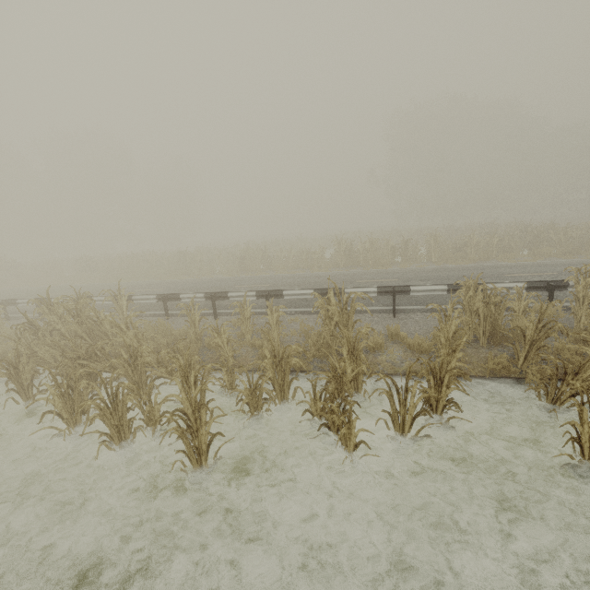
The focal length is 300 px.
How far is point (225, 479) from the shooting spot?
187 inches

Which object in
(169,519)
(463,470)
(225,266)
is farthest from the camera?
(225,266)

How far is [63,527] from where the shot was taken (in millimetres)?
4195

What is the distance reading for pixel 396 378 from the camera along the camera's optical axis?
20.4ft

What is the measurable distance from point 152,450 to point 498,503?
18.5 feet

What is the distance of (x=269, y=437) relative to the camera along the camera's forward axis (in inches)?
221

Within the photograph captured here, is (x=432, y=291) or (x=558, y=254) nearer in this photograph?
(x=432, y=291)

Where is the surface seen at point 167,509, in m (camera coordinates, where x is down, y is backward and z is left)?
(3.15, -4.33, 1.87)

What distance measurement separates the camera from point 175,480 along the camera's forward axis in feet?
15.8

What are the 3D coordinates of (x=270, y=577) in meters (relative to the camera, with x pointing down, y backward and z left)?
(3.24, -3.38, 0.28)

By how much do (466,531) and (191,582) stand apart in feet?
11.0

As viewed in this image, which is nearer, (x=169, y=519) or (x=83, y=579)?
(x=83, y=579)

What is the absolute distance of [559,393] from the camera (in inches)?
187

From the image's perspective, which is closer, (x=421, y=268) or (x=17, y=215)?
(x=421, y=268)

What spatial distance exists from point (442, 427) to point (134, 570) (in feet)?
15.6

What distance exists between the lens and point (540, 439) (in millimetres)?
4973

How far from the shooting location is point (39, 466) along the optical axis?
541 cm

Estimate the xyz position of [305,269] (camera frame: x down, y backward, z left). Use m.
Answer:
(-1.68, -19.55, -0.70)

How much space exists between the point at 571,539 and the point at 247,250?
19.8m

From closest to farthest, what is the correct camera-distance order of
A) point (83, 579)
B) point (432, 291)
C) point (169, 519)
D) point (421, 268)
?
point (83, 579) → point (169, 519) → point (432, 291) → point (421, 268)
